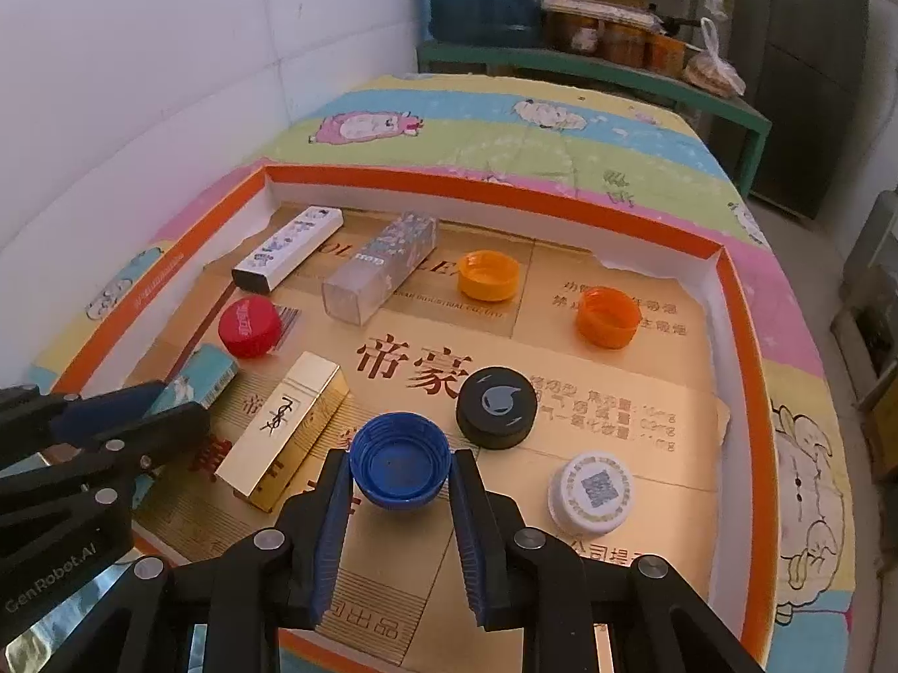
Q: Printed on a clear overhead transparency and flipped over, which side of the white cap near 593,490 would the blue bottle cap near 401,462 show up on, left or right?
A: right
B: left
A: A
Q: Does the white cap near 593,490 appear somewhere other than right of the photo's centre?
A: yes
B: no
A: B
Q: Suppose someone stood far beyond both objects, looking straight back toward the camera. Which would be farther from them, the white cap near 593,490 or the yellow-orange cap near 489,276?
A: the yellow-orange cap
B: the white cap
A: B
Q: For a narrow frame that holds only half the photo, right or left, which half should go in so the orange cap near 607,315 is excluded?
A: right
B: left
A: B
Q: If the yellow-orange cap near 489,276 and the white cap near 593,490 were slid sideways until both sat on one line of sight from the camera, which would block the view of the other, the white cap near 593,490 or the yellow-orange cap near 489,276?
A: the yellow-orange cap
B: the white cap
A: B
